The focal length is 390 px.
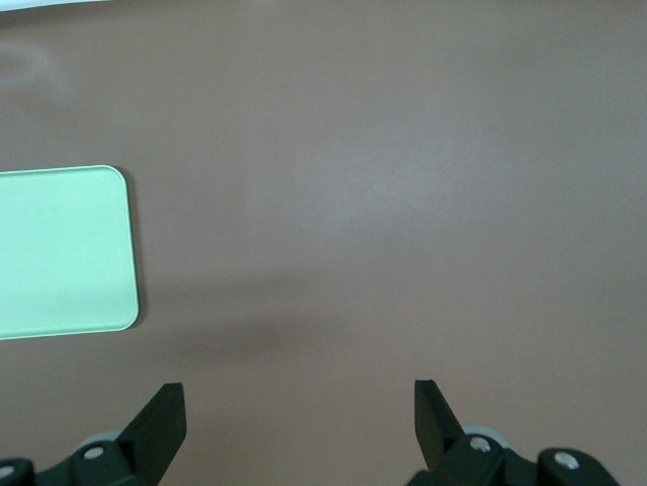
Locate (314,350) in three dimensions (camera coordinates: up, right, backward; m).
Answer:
(-0.173, -0.018, -0.639)

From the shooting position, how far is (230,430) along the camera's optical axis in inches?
25.40

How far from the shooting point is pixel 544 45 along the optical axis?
0.62 m

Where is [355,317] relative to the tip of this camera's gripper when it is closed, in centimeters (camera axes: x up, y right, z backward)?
(-5.8, 5.8, -47.3)

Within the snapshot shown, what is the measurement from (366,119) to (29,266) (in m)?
0.59

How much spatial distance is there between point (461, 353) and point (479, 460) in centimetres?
58.9

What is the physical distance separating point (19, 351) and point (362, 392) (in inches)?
22.26

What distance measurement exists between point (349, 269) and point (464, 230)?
197mm

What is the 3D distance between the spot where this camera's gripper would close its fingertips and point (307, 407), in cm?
52.4

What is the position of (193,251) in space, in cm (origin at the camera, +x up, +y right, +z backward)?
(-1.1, -21.3, -62.8)

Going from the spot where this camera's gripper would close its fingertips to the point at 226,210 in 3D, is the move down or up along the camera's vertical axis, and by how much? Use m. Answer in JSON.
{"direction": "up", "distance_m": 0.115}

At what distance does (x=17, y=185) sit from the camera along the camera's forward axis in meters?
0.62

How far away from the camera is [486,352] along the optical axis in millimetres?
643

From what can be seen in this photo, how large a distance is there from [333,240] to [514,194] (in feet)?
0.99

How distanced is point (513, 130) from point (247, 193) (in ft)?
1.44

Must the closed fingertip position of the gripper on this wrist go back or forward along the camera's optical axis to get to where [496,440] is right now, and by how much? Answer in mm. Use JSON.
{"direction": "back", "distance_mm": 58}

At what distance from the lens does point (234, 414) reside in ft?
2.11

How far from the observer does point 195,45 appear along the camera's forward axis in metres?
0.61

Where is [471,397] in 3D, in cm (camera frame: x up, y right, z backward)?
(-25.4, 24.2, -64.7)

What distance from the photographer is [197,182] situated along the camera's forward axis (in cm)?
62.2

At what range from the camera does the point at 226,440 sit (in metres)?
0.65

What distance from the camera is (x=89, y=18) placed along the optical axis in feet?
1.99
